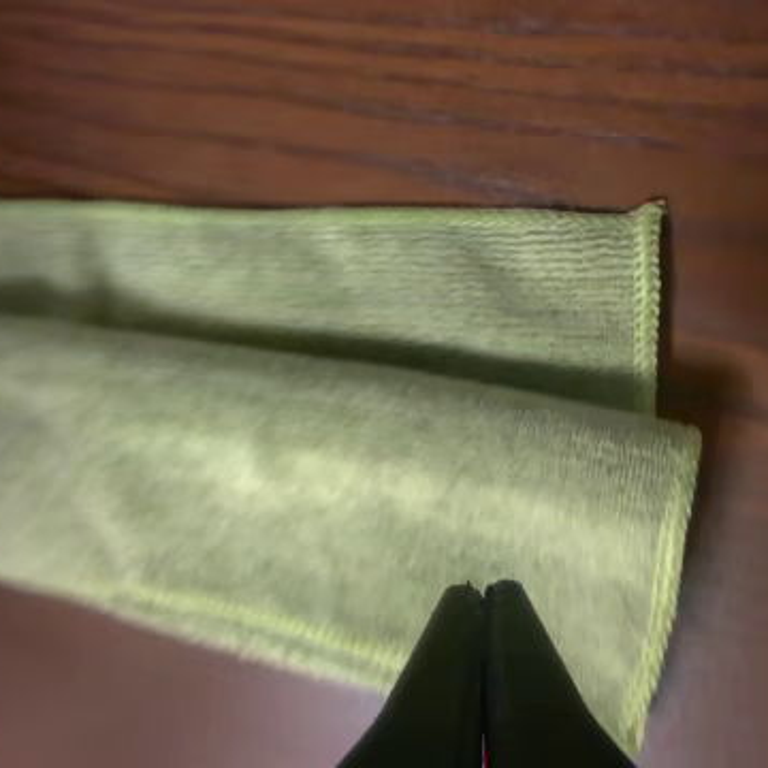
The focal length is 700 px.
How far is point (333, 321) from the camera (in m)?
0.181
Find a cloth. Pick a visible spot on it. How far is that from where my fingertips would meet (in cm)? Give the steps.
Where the fingertips would meet: at (472, 635), depth: about 9.5 cm
Cloth: at (250, 423), depth: about 18.3 cm
Forward = object depth - fingertip depth = 18.3 - 9.5 = 8.8 cm
Right of the fingertips: about -5.9 cm
Down from the fingertips: about -2.4 cm
Total distance = sqrt(forward^2 + right^2 + down^2) = sqrt(8.8^2 + (-5.9)^2 + (-2.4)^2) = 10.9 cm
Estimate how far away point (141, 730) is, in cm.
24.2
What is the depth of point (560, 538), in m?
0.161
